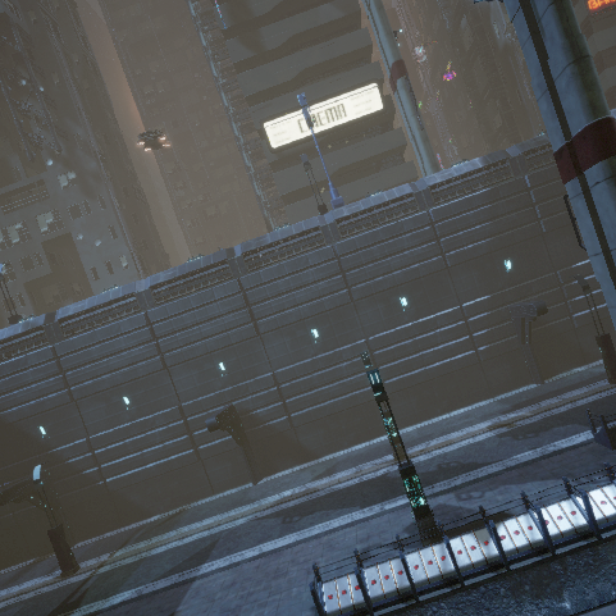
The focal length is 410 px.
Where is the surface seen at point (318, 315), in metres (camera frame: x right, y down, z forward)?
(0.74, 0.54, 24.88)

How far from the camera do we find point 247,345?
25.3 meters

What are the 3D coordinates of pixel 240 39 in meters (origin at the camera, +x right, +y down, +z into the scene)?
(-5.56, -23.02, 37.93)

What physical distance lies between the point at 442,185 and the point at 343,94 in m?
16.7

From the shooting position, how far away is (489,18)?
119 feet

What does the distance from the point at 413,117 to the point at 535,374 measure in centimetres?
1820

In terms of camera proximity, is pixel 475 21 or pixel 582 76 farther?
pixel 475 21

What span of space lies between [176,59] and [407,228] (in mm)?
60178

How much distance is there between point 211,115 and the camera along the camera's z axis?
66764 mm

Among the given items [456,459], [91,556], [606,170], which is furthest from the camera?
[91,556]

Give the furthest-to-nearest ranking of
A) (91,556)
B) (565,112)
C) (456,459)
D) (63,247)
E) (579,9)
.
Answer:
(63,247), (579,9), (91,556), (456,459), (565,112)

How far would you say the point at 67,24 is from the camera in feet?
161

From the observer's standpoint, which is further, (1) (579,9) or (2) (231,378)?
(1) (579,9)

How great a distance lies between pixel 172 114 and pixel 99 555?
6273 centimetres

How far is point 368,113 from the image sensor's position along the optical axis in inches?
1430

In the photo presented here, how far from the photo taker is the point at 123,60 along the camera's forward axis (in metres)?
71.7

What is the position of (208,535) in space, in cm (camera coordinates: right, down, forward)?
(-459, 1072, 1903)

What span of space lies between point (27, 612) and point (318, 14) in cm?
4486

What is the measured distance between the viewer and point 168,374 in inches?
1012

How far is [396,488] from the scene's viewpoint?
16334 millimetres

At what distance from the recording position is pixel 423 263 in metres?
24.1

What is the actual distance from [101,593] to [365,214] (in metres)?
22.7

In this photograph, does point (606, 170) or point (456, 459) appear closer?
point (606, 170)
